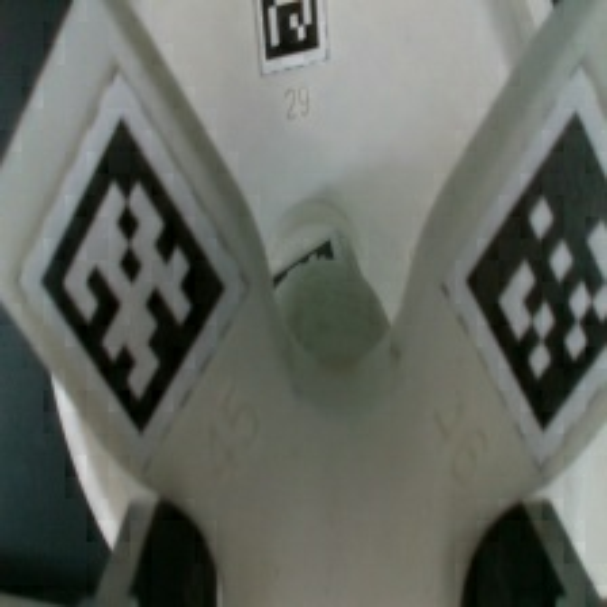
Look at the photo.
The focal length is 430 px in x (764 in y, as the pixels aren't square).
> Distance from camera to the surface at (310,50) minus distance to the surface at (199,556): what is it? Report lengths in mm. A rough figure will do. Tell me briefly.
About 97 mm.
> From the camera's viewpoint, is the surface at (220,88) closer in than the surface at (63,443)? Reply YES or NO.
YES
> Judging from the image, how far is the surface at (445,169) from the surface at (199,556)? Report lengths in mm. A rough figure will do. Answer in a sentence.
That's roughly 137 mm.
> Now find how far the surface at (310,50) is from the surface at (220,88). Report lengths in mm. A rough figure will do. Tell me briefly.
Approximately 35 mm.
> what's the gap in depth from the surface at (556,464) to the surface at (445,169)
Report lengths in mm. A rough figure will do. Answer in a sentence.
The gap is 108 mm.
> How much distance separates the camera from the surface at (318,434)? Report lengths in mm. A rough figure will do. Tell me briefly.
Estimated at 62 mm.
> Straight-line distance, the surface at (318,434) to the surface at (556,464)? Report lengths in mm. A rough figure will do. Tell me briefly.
34 mm
